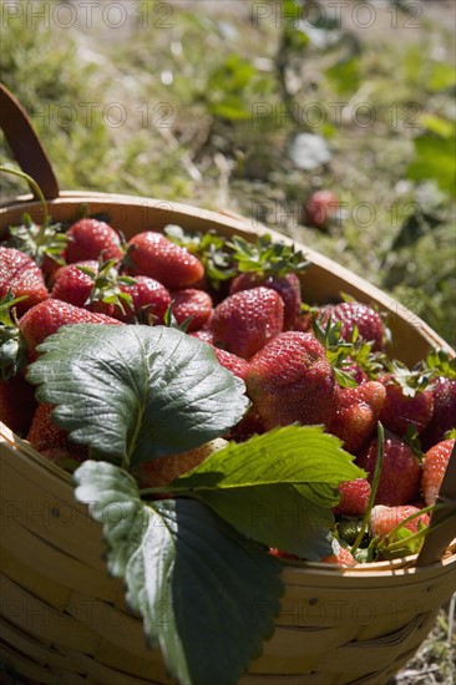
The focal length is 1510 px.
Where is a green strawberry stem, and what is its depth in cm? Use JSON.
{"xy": [371, 487], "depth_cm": 56.3}
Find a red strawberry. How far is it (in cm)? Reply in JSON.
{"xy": [54, 320], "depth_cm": 57.7}
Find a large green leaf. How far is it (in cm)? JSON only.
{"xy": [135, 389], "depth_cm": 53.3}
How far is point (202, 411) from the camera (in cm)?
53.4
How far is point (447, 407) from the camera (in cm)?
64.5
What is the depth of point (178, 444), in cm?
52.8
